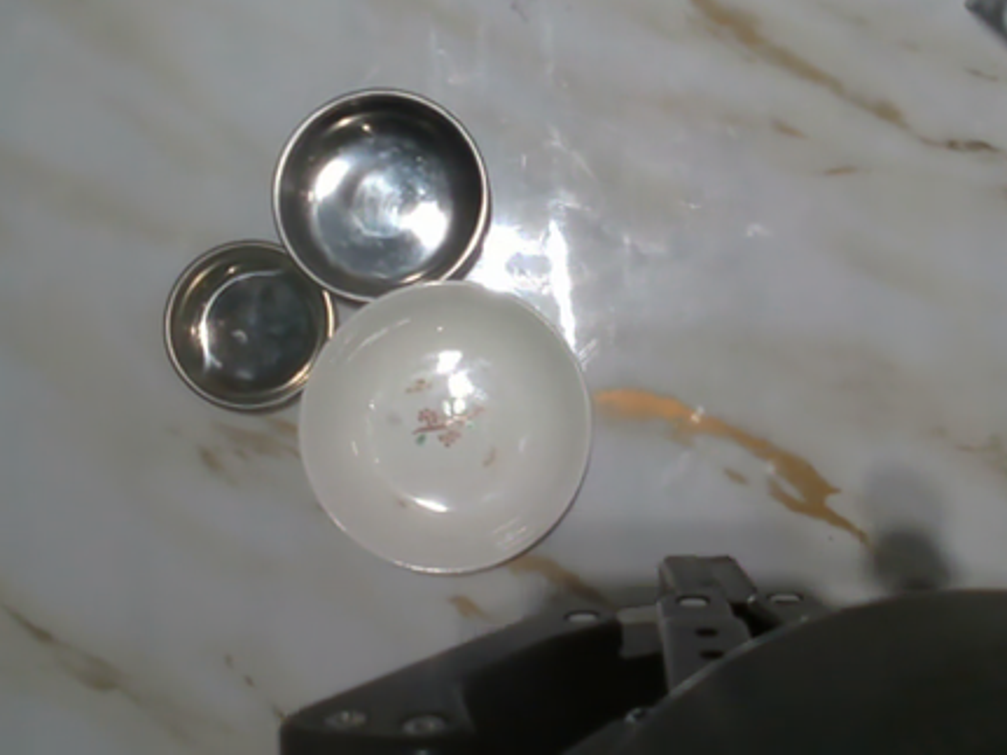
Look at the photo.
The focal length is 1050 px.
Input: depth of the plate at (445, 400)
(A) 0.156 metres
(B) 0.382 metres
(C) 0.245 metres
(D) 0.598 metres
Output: B
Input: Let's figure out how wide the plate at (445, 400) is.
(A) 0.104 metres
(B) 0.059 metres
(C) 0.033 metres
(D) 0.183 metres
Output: A
